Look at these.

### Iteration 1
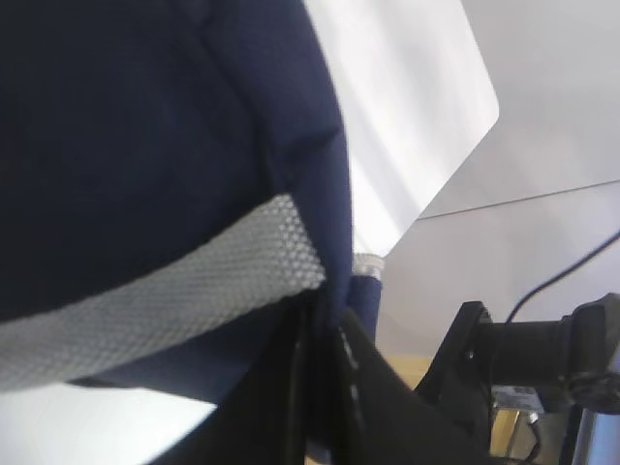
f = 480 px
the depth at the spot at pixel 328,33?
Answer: 17.8in

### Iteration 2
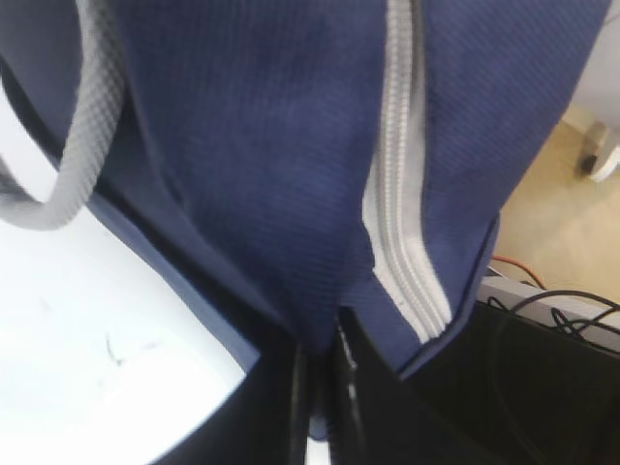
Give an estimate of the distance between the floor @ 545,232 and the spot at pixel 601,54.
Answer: 17.2in

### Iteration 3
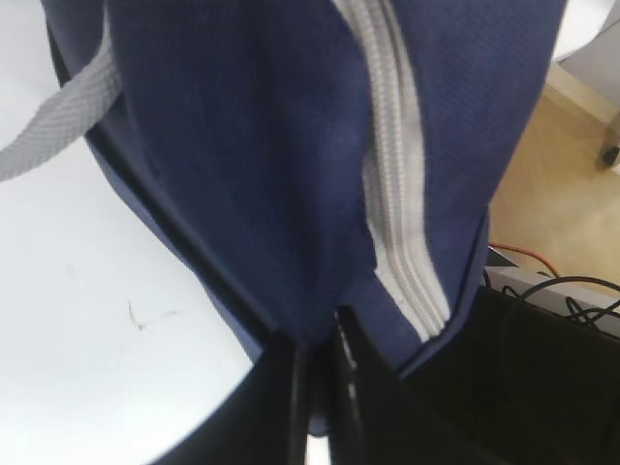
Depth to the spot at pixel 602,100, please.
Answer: 49.4in
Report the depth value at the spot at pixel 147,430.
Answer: 11.4in
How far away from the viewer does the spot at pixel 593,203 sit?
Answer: 49.1in
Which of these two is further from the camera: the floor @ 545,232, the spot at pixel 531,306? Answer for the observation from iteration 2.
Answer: the floor @ 545,232

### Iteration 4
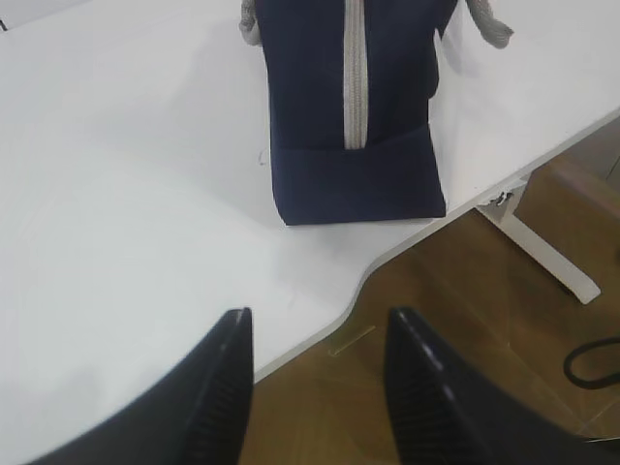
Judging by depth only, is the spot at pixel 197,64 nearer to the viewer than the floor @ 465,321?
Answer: yes

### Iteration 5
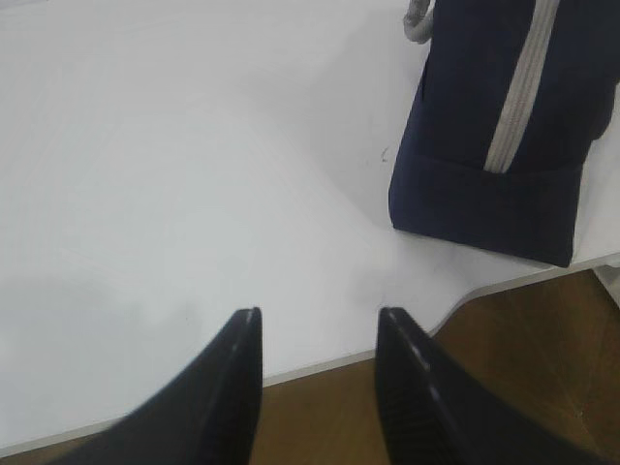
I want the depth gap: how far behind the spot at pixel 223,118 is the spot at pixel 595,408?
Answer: 21.2in
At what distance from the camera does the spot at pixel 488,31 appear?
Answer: 10.2in
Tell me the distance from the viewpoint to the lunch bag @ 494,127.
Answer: 11.1in
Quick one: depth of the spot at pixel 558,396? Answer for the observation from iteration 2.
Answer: 23.3in
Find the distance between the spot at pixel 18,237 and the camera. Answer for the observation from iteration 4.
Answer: 15.9in
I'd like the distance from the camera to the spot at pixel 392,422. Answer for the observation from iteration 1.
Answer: 2.8in
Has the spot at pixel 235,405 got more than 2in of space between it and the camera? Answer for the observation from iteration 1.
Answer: yes
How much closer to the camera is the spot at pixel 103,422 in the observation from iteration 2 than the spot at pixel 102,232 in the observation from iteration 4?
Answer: 5.1in
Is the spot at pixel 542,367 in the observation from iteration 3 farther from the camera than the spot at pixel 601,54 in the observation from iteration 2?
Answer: no
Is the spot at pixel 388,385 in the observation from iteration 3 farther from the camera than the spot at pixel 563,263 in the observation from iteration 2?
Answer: no
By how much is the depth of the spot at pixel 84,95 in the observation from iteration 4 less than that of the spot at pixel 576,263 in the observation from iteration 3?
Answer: 27.2in
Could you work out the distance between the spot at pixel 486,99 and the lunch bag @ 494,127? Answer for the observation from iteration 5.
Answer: 0.7in
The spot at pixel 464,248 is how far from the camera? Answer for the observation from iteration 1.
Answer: 43.3in
